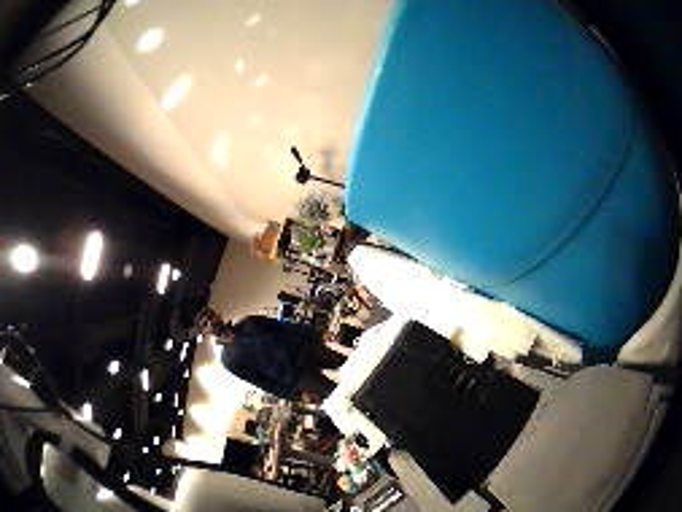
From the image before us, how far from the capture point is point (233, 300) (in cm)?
545.8

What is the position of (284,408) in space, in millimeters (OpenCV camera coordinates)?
(-612, 1723, 1893)

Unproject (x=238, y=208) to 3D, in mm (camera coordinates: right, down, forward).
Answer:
(-1457, -710, 2726)

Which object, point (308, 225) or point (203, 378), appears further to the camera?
point (203, 378)

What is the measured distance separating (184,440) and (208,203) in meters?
7.157

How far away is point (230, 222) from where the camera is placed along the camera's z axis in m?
3.738

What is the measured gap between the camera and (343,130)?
928 millimetres

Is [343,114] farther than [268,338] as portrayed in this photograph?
No

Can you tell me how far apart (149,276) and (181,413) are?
4736 millimetres

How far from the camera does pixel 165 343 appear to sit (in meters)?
3.365

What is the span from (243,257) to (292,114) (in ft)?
18.058

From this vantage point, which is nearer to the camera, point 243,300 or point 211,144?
point 211,144

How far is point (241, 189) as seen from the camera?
6.611ft

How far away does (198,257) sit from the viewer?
4424 millimetres

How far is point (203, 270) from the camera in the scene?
15.528 feet

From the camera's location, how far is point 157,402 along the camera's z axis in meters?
3.030

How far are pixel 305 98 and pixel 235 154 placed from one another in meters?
0.862

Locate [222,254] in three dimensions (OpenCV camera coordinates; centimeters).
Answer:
(-353.7, -9.8, 556.5)

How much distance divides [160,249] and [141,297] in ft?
3.346

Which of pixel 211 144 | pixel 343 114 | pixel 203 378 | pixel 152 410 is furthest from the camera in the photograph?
pixel 203 378

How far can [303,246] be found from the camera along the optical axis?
163.4cm

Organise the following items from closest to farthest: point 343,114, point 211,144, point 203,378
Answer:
point 343,114
point 211,144
point 203,378

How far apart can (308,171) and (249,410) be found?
6.604 metres
